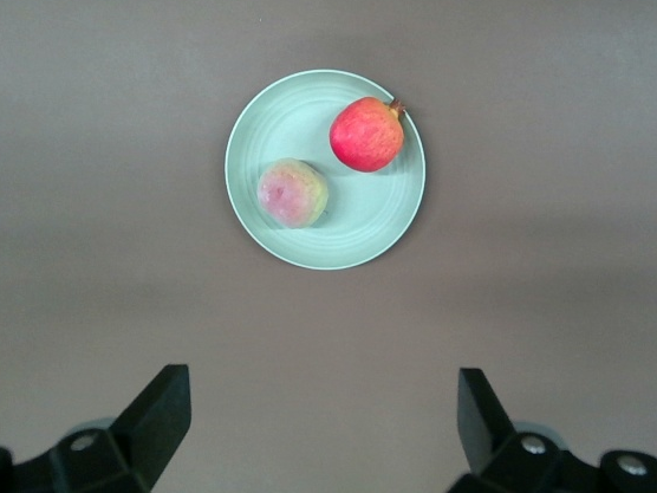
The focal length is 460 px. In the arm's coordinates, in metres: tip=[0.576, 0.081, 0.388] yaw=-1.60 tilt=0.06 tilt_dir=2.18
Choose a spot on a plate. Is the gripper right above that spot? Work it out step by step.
Plate: pixel (366, 215)
Where the gripper would land: (361, 212)
Offset right in the picture ≈ 0.006 m
Offset up in the picture ≈ -0.004 m
Picture right, in the arm's axes = (cos(yaw), sin(yaw)) = (cos(-1.60), sin(-1.60)) = (-0.029, -1.000)
Picture up, in the arm's axes = (-sin(yaw), cos(yaw)) = (1.000, -0.029)
Move = offset right * picture right + offset up * picture up = 0.006 * (-0.029, -1.000) + (-0.004) * (1.000, -0.029) = (-0.004, -0.006) m
Goal = tip + move = (0.576, 0.081) + (-0.004, -0.006) = (0.572, 0.075) m
Distance to move = sqrt((-0.004)^2 + (-0.006)^2) = 0.007 m
Lined up (within 0.02 m)? 0.007 < 0.02, so yes
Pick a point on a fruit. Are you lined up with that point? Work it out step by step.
Fruit: pixel (366, 133)
Where the gripper would land: (361, 212)
Offset right in the picture ≈ 0.009 m
Offset up in the picture ≈ 0.091 m
Picture right, in the arm's axes = (cos(yaw), sin(yaw)) = (cos(-1.60), sin(-1.60)) = (-0.029, -1.000)
Picture up, in the arm's axes = (-sin(yaw), cos(yaw)) = (1.000, -0.029)
Move = offset right * picture right + offset up * picture up = 0.009 * (-0.029, -1.000) + 0.091 * (1.000, -0.029) = (0.091, -0.012) m
Goal = tip + move = (0.576, 0.081) + (0.091, -0.012) = (0.667, 0.069) m
Distance to move = sqrt(0.091^2 + (-0.012)^2) = 0.092 m
Lined up (within 0.02 m)? 0.092 >= 0.02, so no
